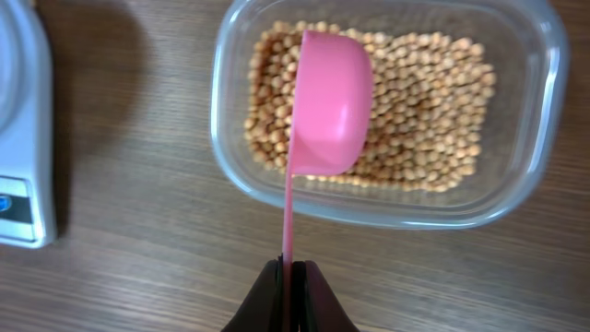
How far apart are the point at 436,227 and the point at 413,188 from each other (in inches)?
1.22

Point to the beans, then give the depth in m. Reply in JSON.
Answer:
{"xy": [424, 110], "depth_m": 0.179}

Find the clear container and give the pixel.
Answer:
(525, 120)

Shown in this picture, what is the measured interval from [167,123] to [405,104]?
0.572 feet

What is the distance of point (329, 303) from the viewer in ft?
0.216

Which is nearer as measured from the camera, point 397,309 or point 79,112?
point 397,309

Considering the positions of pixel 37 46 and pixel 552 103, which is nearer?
pixel 552 103

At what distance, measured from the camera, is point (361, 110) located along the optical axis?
132 millimetres

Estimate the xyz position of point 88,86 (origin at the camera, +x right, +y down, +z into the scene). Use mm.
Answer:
(-164, -64, 239)

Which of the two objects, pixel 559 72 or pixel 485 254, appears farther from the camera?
pixel 485 254

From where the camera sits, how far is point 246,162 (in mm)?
156

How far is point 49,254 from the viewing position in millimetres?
261

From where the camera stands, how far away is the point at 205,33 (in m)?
0.222

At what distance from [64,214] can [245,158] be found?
20.3cm

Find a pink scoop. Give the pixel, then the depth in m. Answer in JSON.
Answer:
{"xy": [329, 101], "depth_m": 0.129}

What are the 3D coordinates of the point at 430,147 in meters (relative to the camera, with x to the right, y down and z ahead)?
(0.082, -0.011, 0.176)

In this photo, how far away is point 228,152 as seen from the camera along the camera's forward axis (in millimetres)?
153

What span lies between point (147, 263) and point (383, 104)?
0.222m

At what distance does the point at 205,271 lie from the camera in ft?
0.791

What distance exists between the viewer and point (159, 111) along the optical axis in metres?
0.233
